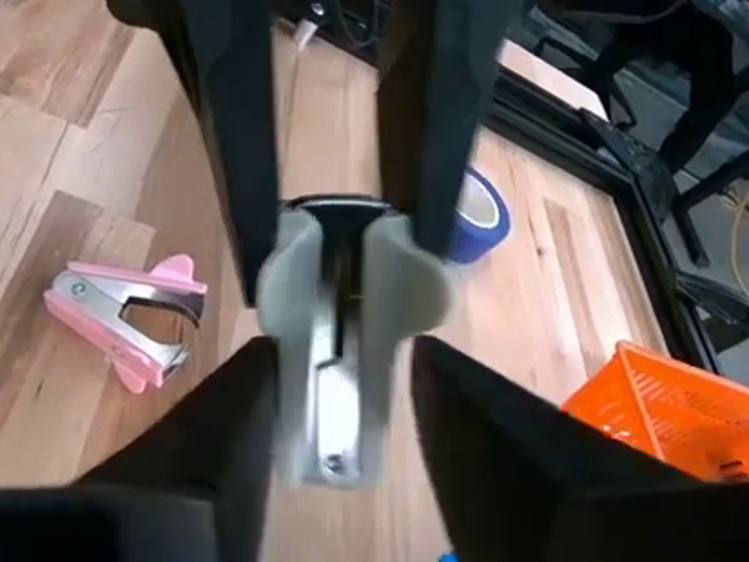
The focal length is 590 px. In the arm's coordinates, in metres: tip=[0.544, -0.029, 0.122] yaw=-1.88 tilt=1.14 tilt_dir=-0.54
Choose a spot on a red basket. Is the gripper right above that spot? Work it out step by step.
Red basket: pixel (726, 432)
Going straight down, the gripper lands at: (352, 357)
Offset right in the image ≈ 0.322 m
Offset up in the image ≈ 0.092 m (measured in the arm's xy plane; from this camera angle, the point appears below the landing spot)
Image right, in the arm's axes = (cos(yaw), sin(yaw)) = (cos(-1.88), sin(-1.88)) = (-0.304, -0.953)
Image up, in the arm's axes = (-sin(yaw), cos(yaw)) = (0.953, -0.304)
Move = offset right · image right + offset up · image up = 0.322 · (-0.304, -0.953) + 0.092 · (0.953, -0.304) = (-0.010, -0.335) m
Target = tip + move = (0.544, -0.029) + (-0.010, -0.335) = (0.534, -0.364) m
Distance to move = √((-0.010)² + (-0.335)²) = 0.335 m
Lined up (within 0.02 m)? 0.335 ≥ 0.02, so no
